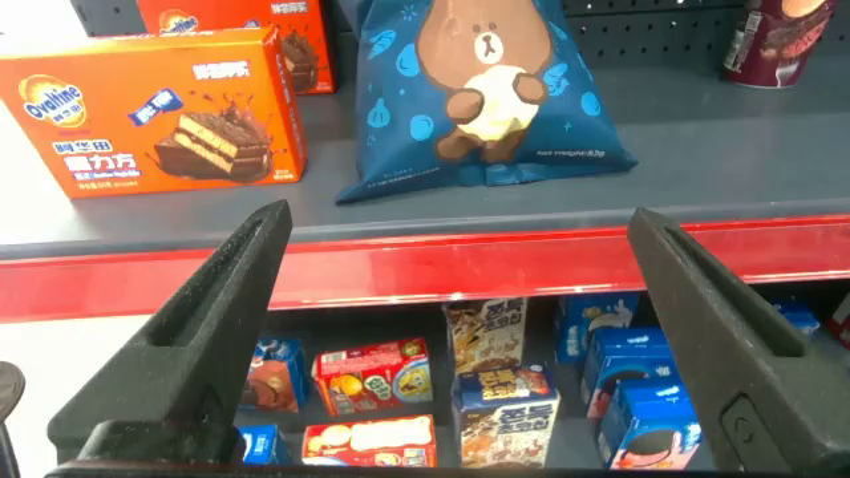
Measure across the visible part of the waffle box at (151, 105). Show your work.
True span ~ 10.2 cm
Edges: (147, 37), (158, 192)
Span in the image = sqrt((158 - 147)**2 + (192 - 37)**2) = 155 px
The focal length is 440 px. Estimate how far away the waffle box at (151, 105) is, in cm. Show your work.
Distance = focal length * true span / span in the image = 440 * 10.2 / 155 = 29.0 cm
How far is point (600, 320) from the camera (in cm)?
55.3
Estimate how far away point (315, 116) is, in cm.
39.5
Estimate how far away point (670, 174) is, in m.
0.298
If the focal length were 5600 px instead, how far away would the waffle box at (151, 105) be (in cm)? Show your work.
Distance = focal length * true span / span in the image = 5600 * 10.2 / 155 = 368.5 cm
